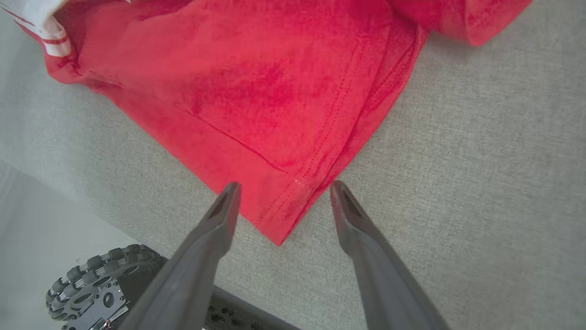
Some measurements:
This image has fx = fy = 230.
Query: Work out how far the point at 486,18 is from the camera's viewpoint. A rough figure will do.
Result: That's 99 mm.
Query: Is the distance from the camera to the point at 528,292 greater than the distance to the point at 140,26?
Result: No.
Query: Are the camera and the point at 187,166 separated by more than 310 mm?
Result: No.
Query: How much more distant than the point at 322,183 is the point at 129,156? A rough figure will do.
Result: Close to 46 mm.
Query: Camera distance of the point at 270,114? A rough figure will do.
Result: Depth: 144 mm.
